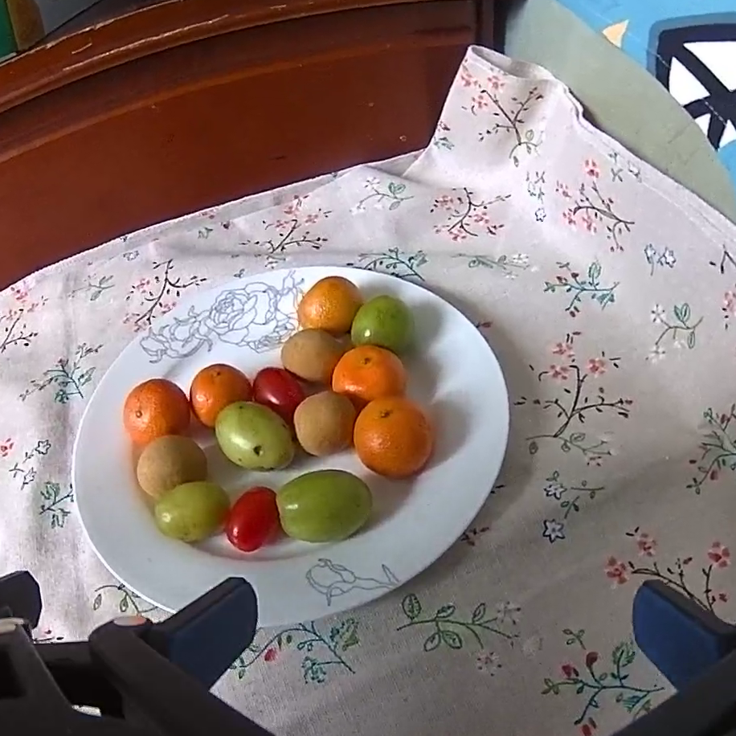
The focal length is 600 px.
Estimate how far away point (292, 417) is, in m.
0.262
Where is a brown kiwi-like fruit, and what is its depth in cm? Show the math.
Location: (324, 417)
Opposite edges: (294, 429), (355, 417)
Size in the image = √((355 - 294)² + (429 - 417)²) = 62 px
Actual size ≈ 2.7 cm
Depth = focal length × actual size / size in the image = 600 × 2.7 / 62 = 26.1 cm
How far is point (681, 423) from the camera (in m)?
0.274
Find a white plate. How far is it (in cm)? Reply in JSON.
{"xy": [239, 323], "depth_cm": 30.9}
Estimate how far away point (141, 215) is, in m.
0.355
